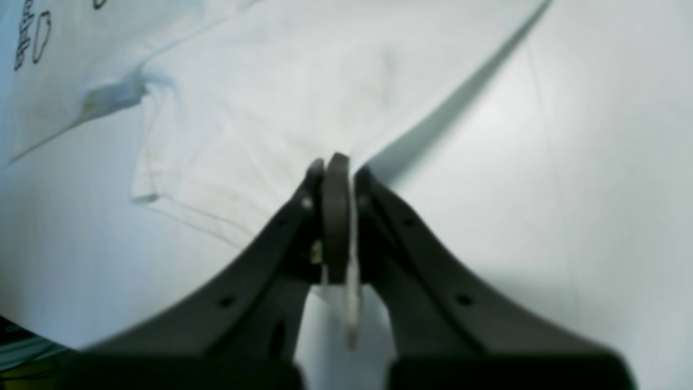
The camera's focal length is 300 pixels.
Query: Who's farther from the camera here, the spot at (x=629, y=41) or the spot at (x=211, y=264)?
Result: The spot at (x=211, y=264)
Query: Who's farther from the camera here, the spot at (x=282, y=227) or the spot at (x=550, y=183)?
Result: The spot at (x=550, y=183)
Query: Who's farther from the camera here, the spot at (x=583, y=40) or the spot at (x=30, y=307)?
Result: The spot at (x=30, y=307)
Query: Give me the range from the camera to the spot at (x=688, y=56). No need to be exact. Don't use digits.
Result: One hundred twelve millimetres
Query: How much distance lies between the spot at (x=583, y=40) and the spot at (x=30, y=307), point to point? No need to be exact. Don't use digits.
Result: Four hundred fifty-four millimetres
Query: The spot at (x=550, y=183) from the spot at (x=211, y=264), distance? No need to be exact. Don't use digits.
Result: One hundred ninety-seven millimetres
